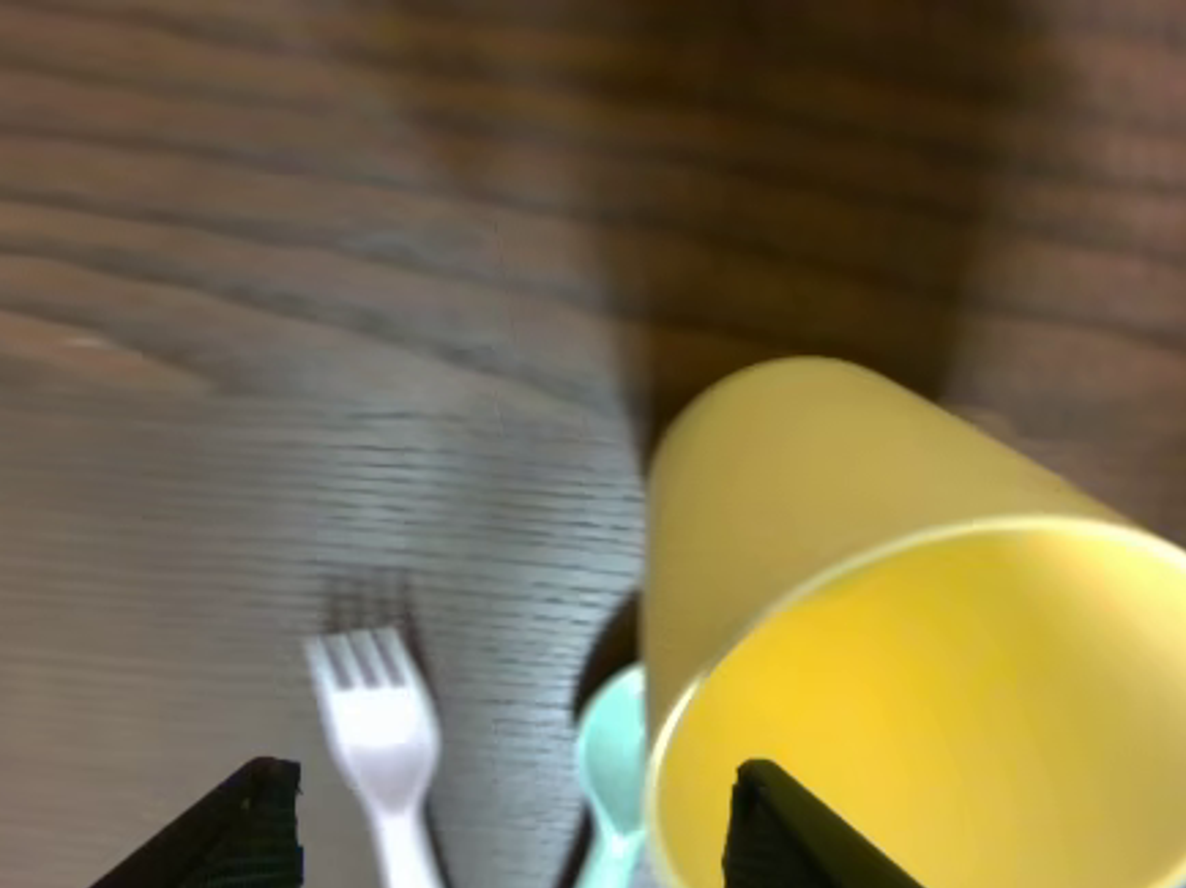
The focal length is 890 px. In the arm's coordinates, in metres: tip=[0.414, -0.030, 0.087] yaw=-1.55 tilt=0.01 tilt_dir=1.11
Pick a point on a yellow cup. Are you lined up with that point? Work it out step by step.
Yellow cup: at (933, 637)
Where the gripper would land: (499, 448)
Gap right in the image ≈ 0.079 m
Gap up in the image ≈ -0.020 m
Image right, in the arm's axes = (cos(yaw), sin(yaw)) = (cos(-1.55), sin(-1.55)) = (0.021, -1.000)
Image up, in the arm's axes = (-sin(yaw), cos(yaw)) = (1.000, 0.021)
Move = gap right · image right + gap up · image up = 0.079 · (0.021, -1.000) + (-0.020) · (1.000, 0.021) = (-0.018, -0.079) m
Target = tip + move = (0.414, -0.030) + (-0.018, -0.079) = (0.396, -0.109) m
Distance to move = √((-0.018)² + (-0.079)²) = 0.081 m
Lined up (within 0.02 m)? 0.081 ≥ 0.02, so no
